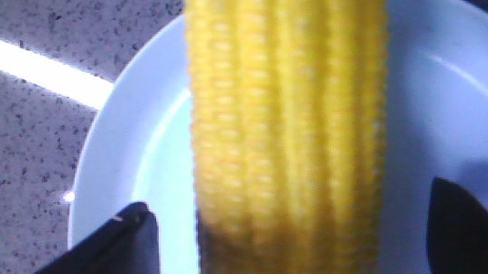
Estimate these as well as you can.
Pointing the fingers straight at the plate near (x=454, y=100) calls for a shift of 0.05 metres to the right and 0.02 metres up.
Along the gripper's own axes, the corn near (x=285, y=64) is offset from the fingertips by 0.00 metres to the left, 0.05 metres up and 0.00 metres back.
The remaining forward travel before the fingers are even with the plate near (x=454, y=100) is 0.03 metres.
